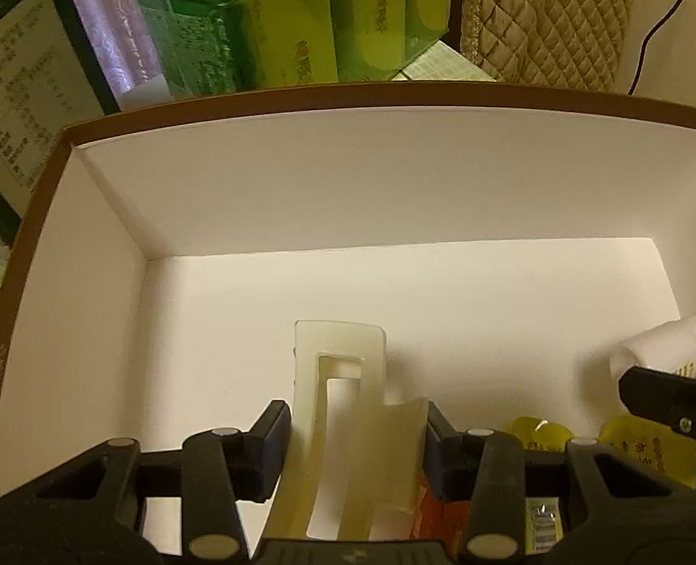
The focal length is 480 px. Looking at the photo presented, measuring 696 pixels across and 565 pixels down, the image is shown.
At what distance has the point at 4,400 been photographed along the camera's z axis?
0.441ft

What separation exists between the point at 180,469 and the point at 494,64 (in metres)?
0.54

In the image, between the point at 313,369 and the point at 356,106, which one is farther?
the point at 356,106

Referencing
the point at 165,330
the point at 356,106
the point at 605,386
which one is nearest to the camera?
the point at 356,106

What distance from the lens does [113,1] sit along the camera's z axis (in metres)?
0.24

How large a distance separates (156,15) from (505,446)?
271 millimetres

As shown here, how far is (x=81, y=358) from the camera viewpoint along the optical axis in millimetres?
193

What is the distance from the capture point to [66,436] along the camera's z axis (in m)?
0.17

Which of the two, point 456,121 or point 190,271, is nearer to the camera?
point 456,121

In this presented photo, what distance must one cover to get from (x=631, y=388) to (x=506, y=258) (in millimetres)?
139

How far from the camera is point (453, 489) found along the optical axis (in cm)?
10.2

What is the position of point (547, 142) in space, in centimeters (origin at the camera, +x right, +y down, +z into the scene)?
(9.4, -6.7, 20.5)

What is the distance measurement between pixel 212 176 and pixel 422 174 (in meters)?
0.10

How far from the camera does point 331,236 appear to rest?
270 mm

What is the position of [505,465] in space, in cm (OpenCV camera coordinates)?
(3.1, 3.5, 8.4)

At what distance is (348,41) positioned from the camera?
0.962ft

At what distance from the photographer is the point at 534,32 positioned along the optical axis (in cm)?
49.9

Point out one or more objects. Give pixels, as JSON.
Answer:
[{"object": "clip", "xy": [345, 402]}]
